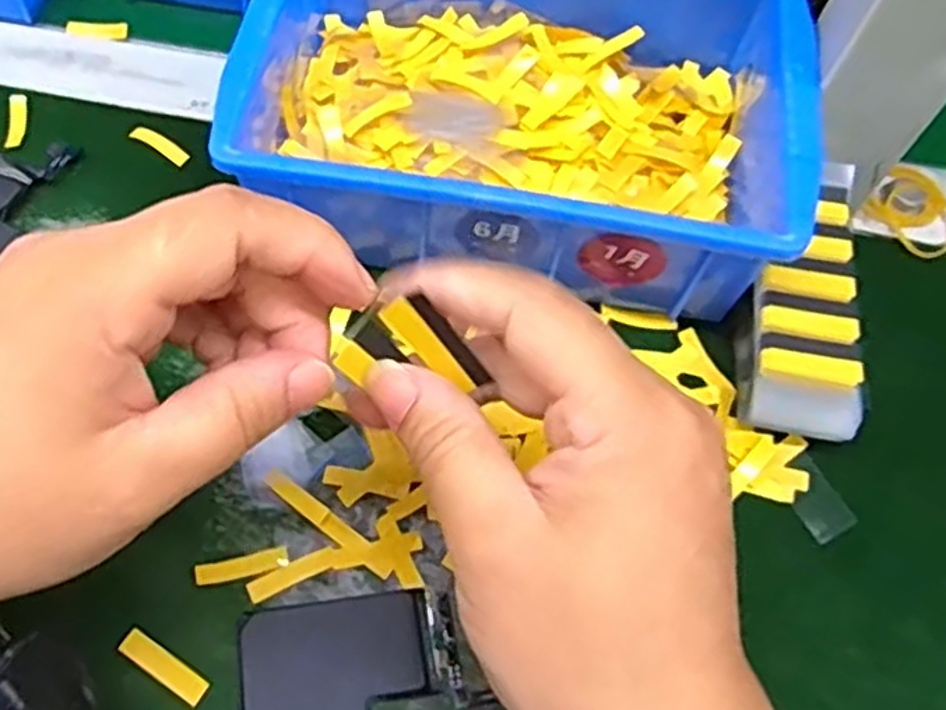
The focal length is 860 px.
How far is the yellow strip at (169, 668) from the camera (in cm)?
25.8
